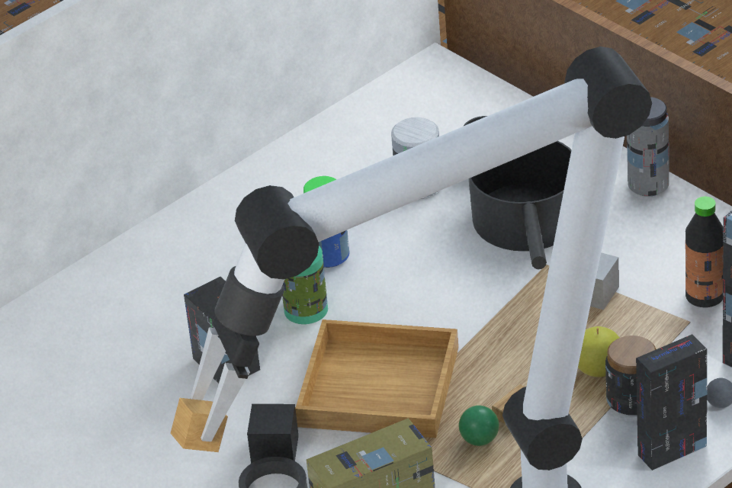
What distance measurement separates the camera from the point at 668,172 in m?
4.51

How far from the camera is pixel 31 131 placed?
430.8 centimetres

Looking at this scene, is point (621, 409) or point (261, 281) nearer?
point (261, 281)

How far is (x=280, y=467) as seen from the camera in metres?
4.09

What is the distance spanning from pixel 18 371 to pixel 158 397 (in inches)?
8.82

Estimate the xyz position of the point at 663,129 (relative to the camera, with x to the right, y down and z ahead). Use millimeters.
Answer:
(452, -174, 4443)

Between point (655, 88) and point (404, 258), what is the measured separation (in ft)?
1.60

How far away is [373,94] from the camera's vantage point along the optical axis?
4.78m

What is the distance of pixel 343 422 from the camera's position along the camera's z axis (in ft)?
13.61

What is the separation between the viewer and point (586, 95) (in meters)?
3.56

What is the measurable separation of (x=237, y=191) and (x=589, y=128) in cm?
111.6

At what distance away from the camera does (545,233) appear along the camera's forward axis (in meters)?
4.42

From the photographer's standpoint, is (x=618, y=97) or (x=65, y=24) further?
(x=65, y=24)

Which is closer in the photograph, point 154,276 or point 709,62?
point 154,276

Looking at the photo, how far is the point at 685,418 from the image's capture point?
402.6 cm

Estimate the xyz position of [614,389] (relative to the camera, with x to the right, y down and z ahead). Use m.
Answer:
(0.349, 0.204, 4.116)

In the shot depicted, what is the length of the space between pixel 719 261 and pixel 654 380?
0.37 metres
